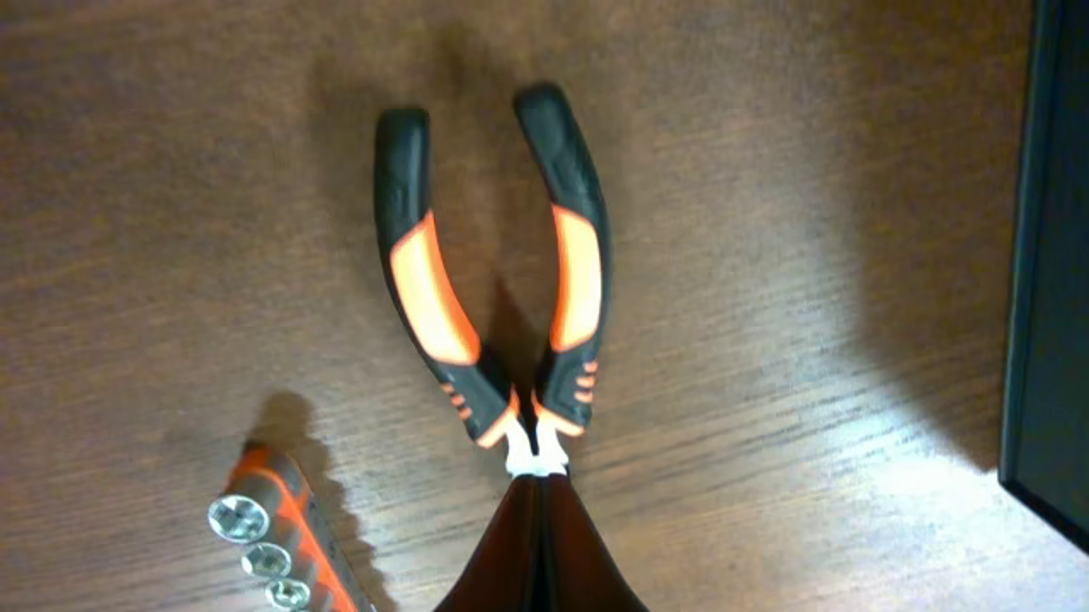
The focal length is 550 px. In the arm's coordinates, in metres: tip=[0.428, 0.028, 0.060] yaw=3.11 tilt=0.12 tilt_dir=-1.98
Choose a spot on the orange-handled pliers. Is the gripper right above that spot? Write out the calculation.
Orange-handled pliers: at (460, 357)
Where the gripper would land: (531, 342)
Error right in the picture ≈ -0.019 m
Error up in the picture ≈ 0.002 m
Picture right, in the arm's axes = (cos(yaw), sin(yaw)) = (cos(3.11), sin(3.11)) = (-1.000, 0.032)
Picture up, in the arm's axes = (-sin(yaw), cos(yaw)) = (-0.032, -1.000)
Move = error right × picture right + error up × picture up = -0.019 × (-1.000, 0.032) + 0.002 × (-0.032, -1.000) = (0.019, -0.003) m
Goal = tip + move = (0.428, 0.028) + (0.019, -0.003) = (0.447, 0.025) m
Length of the move = √(0.019² + (-0.003)²) = 0.019 m
Lined up (within 0.02 m)? 0.019 < 0.02, so yes
